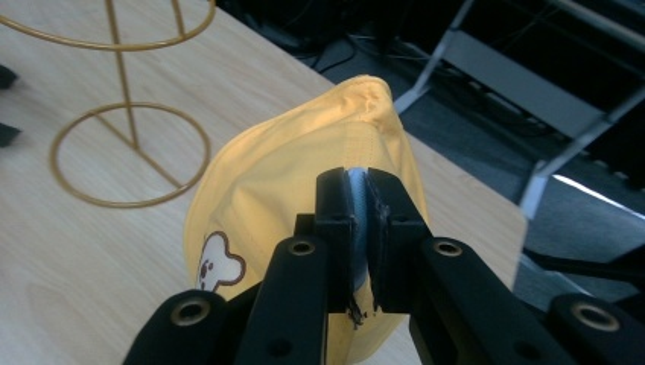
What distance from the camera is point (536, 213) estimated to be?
1.459m

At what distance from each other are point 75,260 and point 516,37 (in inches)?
66.01

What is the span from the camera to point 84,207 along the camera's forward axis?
323 mm

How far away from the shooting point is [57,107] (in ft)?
1.273

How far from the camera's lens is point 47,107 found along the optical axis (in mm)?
385

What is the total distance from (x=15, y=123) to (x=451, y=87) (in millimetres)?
1967

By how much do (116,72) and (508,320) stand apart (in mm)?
533

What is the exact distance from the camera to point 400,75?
1.881 meters

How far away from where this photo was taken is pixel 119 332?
0.880 feet

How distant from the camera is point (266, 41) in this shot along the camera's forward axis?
1.963ft

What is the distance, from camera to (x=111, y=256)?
0.303 meters

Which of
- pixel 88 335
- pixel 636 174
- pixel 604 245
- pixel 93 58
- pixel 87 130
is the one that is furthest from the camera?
pixel 636 174

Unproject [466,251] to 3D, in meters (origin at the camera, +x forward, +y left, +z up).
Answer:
(0.071, -0.031, -0.015)

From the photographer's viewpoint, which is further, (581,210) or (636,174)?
(636,174)

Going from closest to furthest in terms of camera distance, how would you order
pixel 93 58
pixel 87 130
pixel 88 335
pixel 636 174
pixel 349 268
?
pixel 349 268 < pixel 88 335 < pixel 87 130 < pixel 93 58 < pixel 636 174

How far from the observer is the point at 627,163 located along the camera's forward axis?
165.8 centimetres

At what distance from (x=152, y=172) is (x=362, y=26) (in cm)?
199.7

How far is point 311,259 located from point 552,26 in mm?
1671

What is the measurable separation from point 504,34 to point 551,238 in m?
0.900

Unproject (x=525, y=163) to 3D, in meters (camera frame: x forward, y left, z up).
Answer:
(1.652, -1.024, 0.093)

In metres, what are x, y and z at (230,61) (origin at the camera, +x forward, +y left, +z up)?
(0.532, 0.147, 0.194)

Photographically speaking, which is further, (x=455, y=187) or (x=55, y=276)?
(x=455, y=187)

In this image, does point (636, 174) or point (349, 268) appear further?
point (636, 174)
